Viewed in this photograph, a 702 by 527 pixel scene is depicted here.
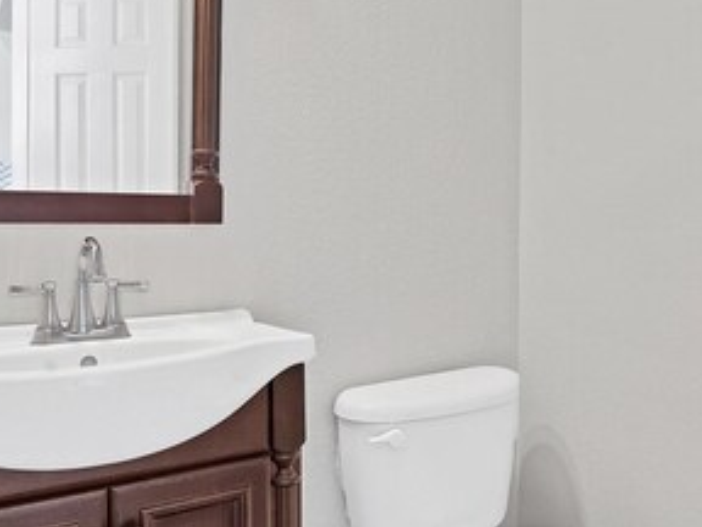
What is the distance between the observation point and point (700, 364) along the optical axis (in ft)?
5.13

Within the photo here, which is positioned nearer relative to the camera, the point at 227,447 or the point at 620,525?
the point at 227,447

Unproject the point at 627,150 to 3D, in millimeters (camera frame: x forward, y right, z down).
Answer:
(1729, 659, -270)

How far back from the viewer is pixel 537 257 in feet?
6.64

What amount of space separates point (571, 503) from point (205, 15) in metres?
1.47

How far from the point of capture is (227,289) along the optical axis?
170 cm

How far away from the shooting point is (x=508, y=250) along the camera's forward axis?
207 centimetres

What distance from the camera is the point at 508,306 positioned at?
208 cm

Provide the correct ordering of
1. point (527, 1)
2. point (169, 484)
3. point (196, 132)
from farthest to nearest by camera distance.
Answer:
point (527, 1)
point (196, 132)
point (169, 484)

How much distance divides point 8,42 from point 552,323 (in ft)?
4.60

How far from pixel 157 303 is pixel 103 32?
57cm

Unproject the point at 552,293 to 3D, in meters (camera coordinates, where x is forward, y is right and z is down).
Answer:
(1.97, 0.54, 0.08)

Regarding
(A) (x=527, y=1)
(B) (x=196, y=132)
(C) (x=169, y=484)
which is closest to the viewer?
(C) (x=169, y=484)

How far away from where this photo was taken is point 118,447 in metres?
1.22

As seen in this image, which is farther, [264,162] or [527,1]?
[527,1]

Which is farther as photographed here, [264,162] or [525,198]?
[525,198]

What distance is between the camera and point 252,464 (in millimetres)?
1414

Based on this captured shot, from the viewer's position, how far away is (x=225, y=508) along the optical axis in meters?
1.39

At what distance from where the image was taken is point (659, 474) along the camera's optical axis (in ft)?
5.48

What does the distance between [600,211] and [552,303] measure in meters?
0.30

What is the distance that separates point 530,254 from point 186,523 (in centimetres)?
114

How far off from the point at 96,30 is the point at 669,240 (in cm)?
130

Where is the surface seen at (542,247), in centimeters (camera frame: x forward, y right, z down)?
(200, 52, -4)
